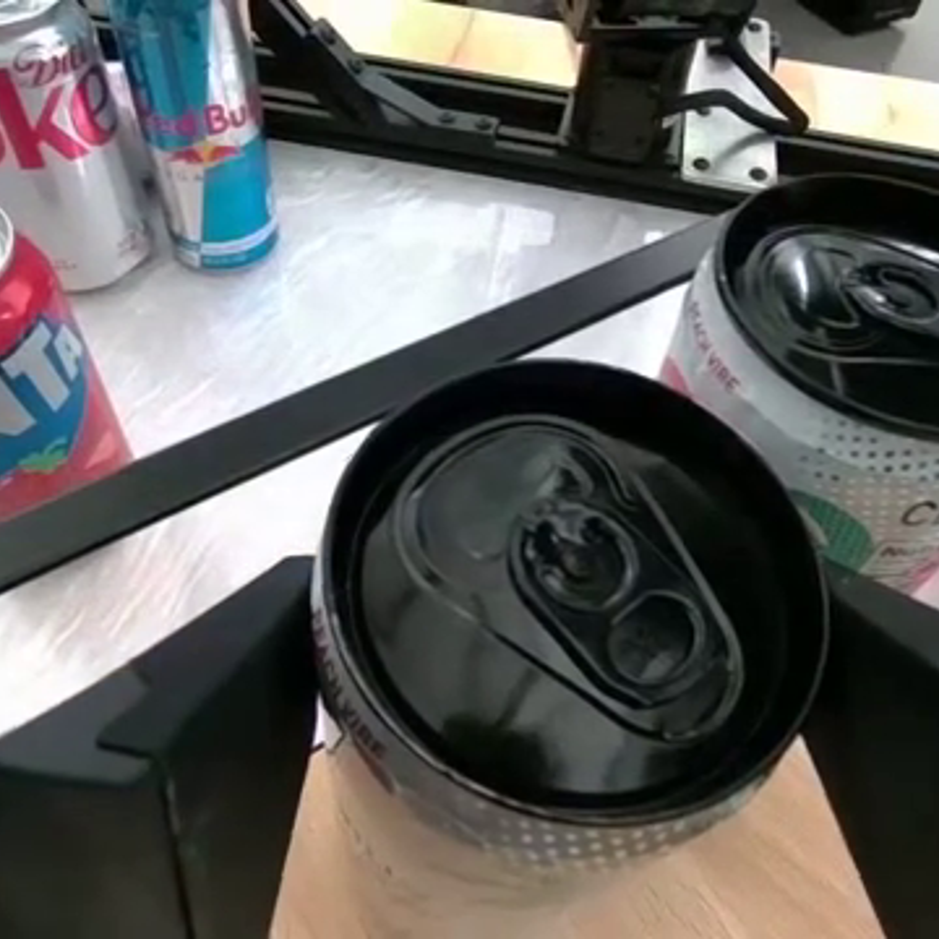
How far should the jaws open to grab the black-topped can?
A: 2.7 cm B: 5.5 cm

B

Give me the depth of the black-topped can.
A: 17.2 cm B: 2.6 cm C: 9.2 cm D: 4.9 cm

C

